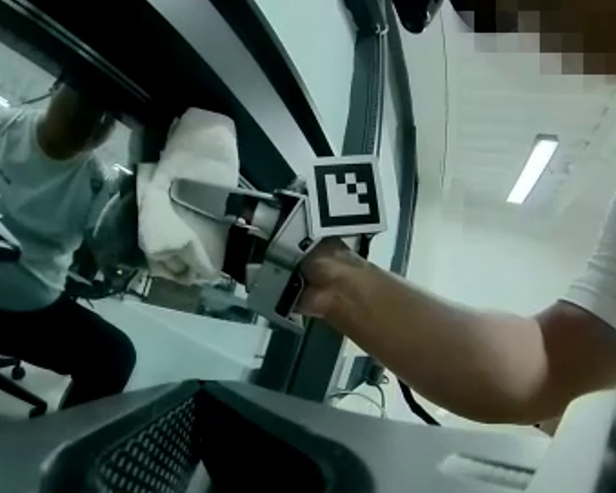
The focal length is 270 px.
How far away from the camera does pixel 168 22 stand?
148 mm

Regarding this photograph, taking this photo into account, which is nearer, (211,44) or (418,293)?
(211,44)

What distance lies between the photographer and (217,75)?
20.3 centimetres

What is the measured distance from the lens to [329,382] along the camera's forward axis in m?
0.67

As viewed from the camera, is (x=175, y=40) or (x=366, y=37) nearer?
(x=175, y=40)

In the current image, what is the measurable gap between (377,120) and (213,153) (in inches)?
26.59

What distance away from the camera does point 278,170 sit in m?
0.35

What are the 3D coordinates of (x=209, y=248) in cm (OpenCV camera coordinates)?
(-9.1, 0.2, 24.9)

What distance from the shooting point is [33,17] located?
0.11 meters

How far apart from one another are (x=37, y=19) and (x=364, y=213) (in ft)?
1.07

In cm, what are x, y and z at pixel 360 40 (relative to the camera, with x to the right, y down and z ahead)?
(23.5, -71.3, 89.5)

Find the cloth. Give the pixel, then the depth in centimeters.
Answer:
(197, 150), 24.0 centimeters

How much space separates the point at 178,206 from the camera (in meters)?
0.23

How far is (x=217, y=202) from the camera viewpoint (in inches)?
9.40

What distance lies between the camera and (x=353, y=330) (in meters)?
0.27

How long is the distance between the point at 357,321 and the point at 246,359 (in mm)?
637

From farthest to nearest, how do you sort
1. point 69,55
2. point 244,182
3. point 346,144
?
point 346,144
point 244,182
point 69,55

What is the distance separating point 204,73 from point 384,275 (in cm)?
24.1
